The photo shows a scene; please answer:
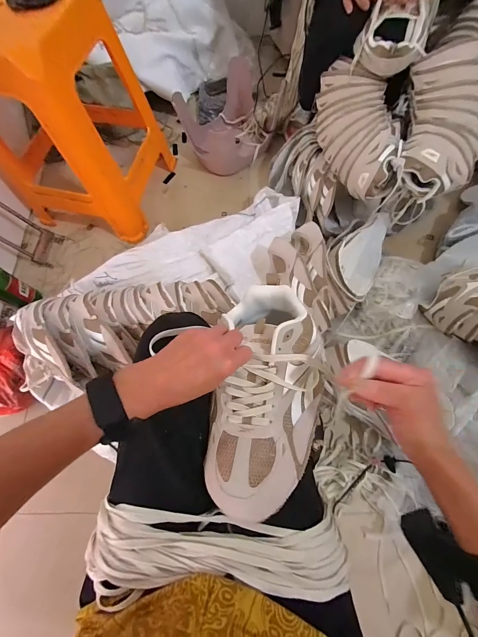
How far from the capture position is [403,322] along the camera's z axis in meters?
0.72

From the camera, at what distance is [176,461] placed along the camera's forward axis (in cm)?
34.9

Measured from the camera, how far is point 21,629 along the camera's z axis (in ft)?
2.08

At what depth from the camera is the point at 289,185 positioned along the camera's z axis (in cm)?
87.9

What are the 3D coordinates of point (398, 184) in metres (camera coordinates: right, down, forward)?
(0.367, -0.308, 0.662)

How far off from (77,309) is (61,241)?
47.9cm

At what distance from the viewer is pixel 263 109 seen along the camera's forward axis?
3.281 feet

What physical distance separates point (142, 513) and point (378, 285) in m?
0.70

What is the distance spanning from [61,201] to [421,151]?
3.261 ft

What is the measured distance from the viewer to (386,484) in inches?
24.59

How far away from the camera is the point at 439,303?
663mm

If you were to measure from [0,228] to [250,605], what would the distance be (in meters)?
1.07

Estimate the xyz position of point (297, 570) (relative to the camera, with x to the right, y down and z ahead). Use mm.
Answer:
(61, 263, 301)

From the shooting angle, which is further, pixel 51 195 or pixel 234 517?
pixel 51 195

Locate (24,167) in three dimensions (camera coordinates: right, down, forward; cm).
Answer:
(-62.8, -44.0, 84.1)

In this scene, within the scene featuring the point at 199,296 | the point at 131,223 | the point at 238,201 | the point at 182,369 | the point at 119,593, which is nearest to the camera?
the point at 182,369

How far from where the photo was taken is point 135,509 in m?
0.33

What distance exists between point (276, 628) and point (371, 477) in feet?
1.48

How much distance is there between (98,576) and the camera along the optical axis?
0.31 m

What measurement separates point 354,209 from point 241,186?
0.38 meters

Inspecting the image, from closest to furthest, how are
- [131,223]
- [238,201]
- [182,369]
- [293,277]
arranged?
[182,369] < [293,277] < [131,223] < [238,201]

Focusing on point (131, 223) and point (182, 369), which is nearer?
point (182, 369)
